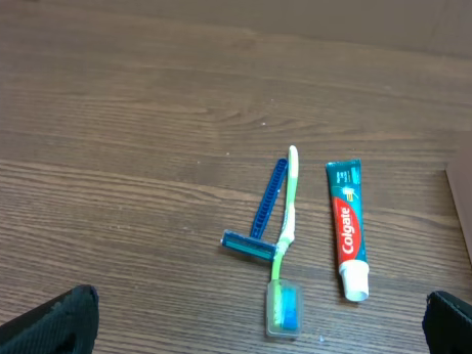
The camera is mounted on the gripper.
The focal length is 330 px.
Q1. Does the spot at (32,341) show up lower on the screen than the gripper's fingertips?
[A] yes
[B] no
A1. A

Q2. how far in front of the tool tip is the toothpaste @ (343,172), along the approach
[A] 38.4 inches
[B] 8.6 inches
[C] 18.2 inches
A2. B

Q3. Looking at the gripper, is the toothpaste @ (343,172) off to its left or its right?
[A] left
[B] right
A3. B

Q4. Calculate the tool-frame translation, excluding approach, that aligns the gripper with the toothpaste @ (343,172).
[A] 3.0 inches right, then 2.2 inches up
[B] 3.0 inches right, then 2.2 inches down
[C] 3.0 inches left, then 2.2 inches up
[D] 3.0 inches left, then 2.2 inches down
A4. B

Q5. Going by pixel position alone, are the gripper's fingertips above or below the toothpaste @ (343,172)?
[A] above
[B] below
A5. B

